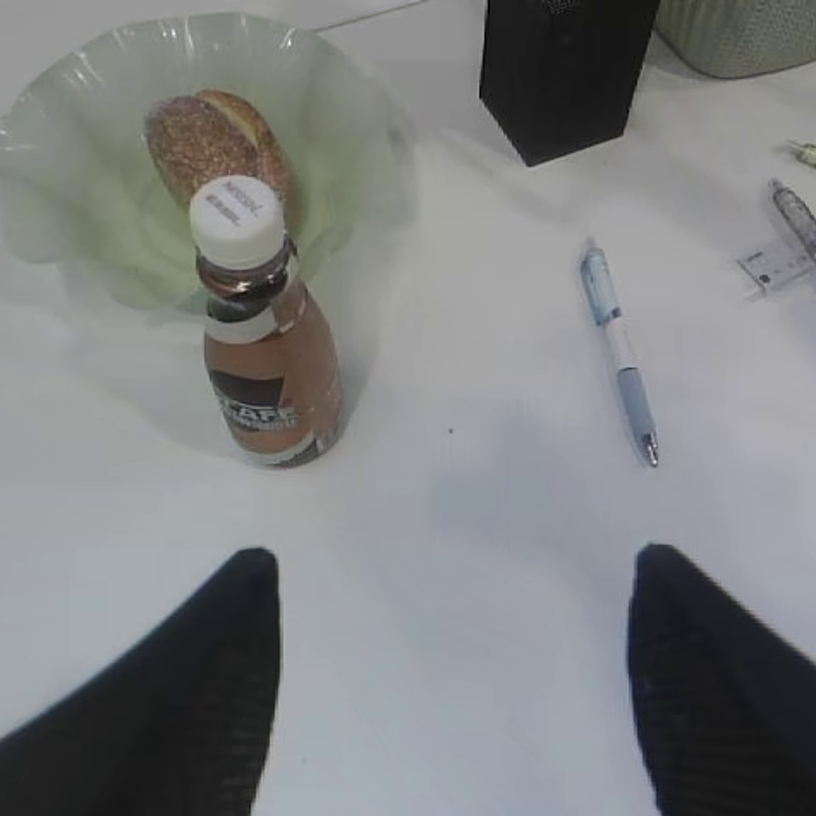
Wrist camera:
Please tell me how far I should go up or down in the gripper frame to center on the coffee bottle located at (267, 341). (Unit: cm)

down by 3.3

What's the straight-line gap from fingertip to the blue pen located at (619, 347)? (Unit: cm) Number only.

35.6

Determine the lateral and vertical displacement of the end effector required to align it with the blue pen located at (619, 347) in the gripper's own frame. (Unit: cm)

right by 9.3; down by 7.4

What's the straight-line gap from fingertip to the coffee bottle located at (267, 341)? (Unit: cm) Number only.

23.5

